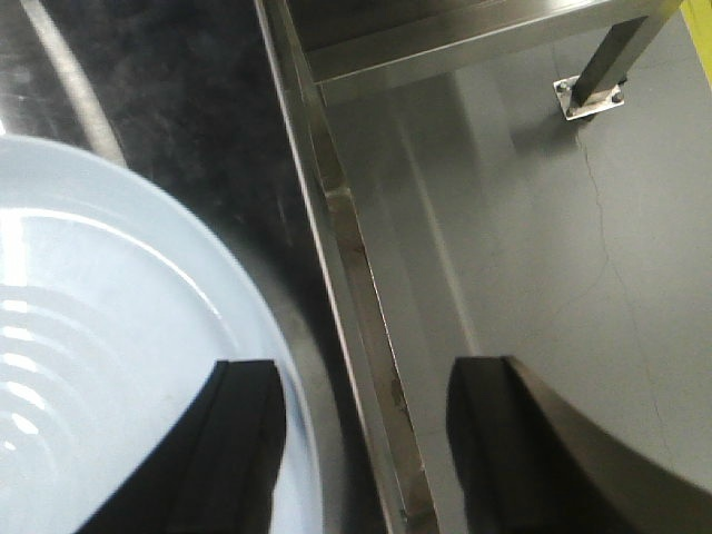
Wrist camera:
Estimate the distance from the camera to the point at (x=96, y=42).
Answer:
6.7 in
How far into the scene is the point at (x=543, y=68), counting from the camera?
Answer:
39.5 in
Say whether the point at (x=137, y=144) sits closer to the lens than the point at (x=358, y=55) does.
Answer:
yes
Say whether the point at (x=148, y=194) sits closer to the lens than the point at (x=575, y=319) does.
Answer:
yes
